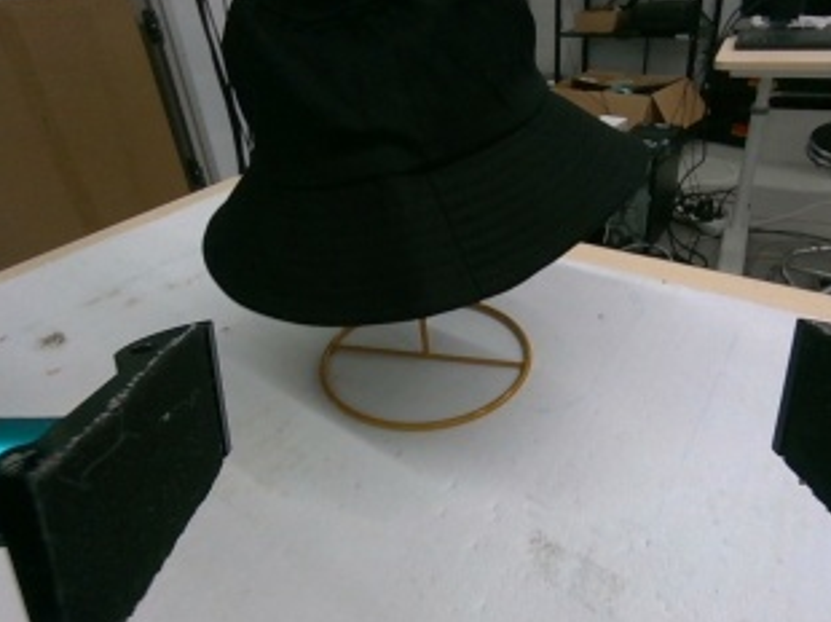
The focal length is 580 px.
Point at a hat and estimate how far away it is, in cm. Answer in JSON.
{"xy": [430, 178], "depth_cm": 26.1}
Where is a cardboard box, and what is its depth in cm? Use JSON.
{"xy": [644, 97], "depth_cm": 240.2}
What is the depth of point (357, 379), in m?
0.419
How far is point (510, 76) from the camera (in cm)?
26.8
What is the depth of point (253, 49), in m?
0.264
